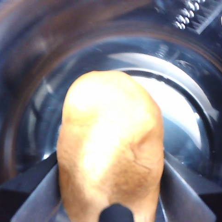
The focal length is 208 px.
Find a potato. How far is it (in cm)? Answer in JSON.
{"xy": [110, 153], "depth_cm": 8.2}
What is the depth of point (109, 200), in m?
0.082
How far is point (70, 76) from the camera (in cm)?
18.0
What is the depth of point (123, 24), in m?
0.160
